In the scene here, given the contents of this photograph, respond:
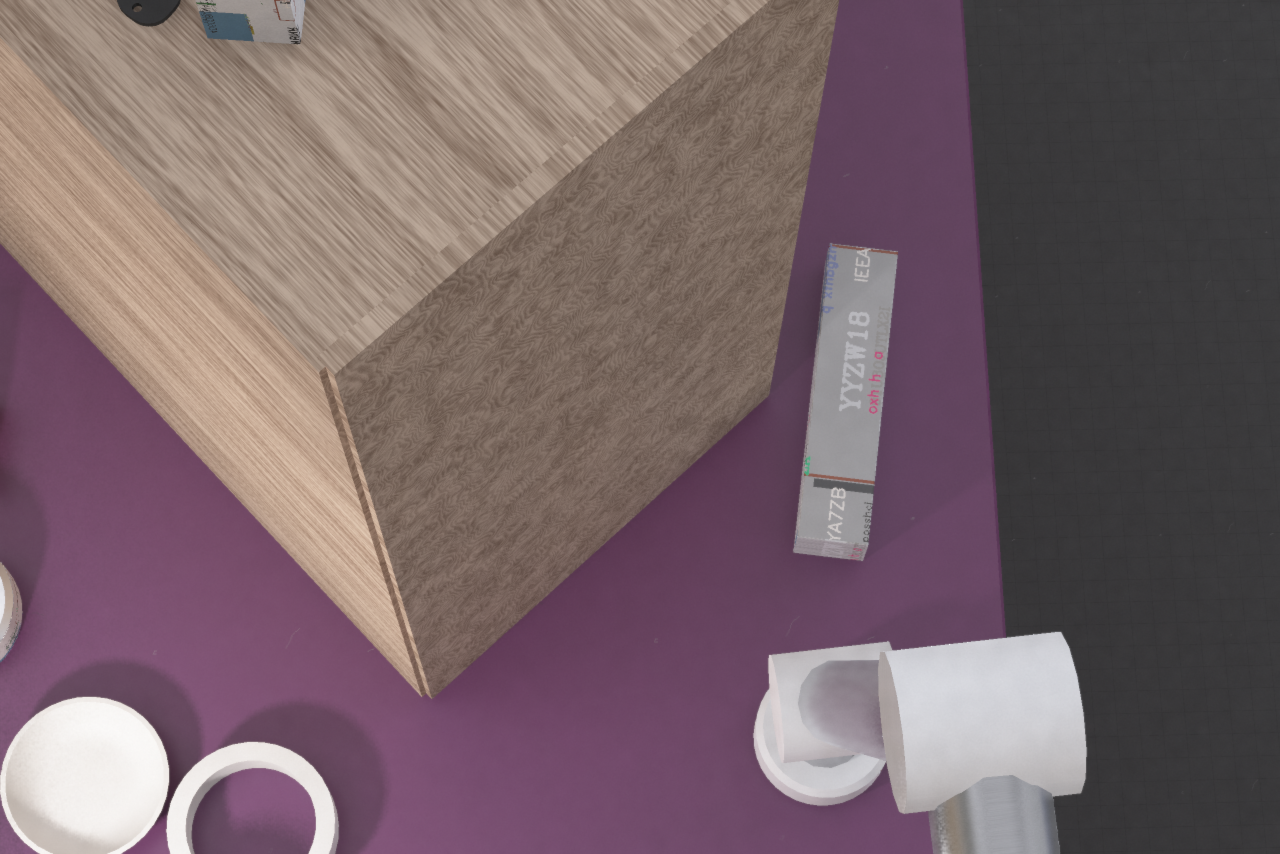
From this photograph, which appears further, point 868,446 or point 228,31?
point 868,446

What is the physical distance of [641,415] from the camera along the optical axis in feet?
4.92

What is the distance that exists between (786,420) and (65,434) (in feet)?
1.46

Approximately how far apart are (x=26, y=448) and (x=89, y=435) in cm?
3.9

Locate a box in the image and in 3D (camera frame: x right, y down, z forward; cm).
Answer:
(846, 403), at (12.5, -1.4, 167.1)

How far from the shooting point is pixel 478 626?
1.59 metres

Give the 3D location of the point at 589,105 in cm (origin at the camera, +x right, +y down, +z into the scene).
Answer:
(-2.0, -12.8, 110.1)

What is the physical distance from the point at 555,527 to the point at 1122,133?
1.28m

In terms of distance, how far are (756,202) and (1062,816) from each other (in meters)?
1.26

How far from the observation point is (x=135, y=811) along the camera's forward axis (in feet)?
5.33

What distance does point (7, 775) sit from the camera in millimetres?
1616

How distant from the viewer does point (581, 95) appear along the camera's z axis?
1.10 meters

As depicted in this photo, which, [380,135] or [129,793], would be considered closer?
[380,135]

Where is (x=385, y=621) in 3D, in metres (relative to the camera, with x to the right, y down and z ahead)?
(-0.140, 0.107, 1.514)

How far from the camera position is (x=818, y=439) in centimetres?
166.4

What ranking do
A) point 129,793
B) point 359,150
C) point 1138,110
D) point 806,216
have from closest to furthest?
point 359,150
point 129,793
point 806,216
point 1138,110

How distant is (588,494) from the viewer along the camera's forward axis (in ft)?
5.08

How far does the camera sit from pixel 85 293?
5.063ft
